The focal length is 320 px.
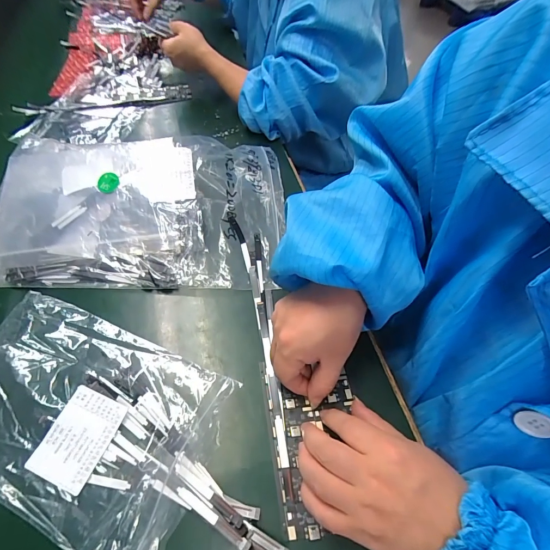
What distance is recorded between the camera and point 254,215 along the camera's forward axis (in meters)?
0.40

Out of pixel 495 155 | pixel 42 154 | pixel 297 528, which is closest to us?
pixel 495 155

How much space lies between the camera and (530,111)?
0.544ft

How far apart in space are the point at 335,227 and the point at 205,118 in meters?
0.40

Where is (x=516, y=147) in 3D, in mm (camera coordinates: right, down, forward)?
(113, -59, 167)

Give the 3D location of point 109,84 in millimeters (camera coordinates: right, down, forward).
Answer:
(-294, -332, 567)

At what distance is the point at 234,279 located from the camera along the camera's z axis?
1.110ft

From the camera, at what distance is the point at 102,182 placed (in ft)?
1.15

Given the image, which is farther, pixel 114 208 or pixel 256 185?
pixel 256 185

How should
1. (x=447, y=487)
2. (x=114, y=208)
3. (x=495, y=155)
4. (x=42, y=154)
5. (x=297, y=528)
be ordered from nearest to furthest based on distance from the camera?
(x=495, y=155), (x=447, y=487), (x=297, y=528), (x=114, y=208), (x=42, y=154)

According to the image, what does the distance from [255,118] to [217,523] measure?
1.578ft

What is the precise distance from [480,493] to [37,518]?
0.984 ft

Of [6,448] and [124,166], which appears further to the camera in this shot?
[124,166]

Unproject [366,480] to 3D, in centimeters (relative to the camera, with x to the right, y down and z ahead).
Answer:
(5.8, 13.2, 20.1)

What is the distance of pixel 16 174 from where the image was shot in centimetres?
36.7

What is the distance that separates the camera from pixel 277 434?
9.97 inches

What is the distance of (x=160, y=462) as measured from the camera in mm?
233

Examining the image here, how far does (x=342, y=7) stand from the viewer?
0.42 m

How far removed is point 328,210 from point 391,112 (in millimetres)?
78

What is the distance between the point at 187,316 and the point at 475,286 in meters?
0.24

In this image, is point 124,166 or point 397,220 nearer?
point 397,220

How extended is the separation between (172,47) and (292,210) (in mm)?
434

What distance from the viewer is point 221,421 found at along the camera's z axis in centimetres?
25.5
